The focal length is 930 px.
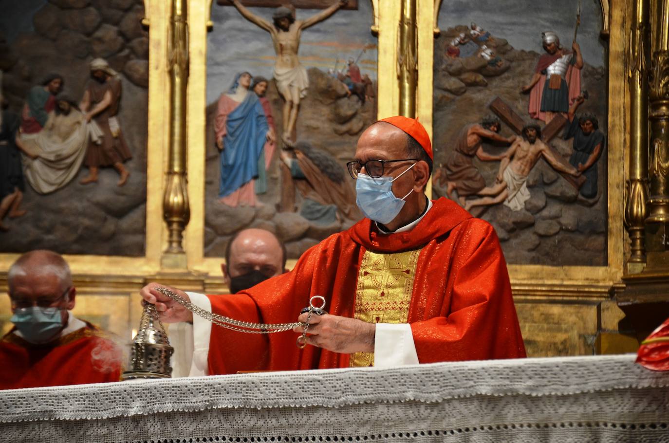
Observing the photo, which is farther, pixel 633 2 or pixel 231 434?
pixel 633 2

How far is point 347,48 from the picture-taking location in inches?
300

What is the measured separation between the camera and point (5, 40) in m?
7.45

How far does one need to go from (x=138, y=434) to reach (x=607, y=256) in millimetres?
5381

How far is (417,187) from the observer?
13.7 feet

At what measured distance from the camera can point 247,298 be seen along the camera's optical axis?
4.05 m

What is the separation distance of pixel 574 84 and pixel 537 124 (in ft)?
1.51

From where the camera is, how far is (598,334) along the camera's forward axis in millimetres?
7180

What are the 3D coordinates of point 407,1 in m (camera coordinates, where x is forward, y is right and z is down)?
(7.61, 0.60, -1.80)

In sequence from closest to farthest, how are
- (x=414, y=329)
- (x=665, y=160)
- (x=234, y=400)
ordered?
(x=234, y=400)
(x=414, y=329)
(x=665, y=160)

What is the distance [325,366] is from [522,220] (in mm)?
3856

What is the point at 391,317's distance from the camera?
4.03m

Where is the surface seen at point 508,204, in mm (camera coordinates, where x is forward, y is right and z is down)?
(7488, 1401, -136)

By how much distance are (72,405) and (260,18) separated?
5.28 metres

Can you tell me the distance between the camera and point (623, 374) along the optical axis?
243 cm

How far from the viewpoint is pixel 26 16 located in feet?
24.6

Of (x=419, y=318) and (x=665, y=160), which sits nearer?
(x=419, y=318)

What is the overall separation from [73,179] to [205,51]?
147cm

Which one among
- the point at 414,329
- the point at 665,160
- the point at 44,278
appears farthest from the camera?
the point at 665,160

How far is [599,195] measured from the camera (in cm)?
752

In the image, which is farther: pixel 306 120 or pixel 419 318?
pixel 306 120

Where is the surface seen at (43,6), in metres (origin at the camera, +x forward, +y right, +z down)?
(7.51, -2.36, -1.74)

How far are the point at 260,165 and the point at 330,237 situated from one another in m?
3.21
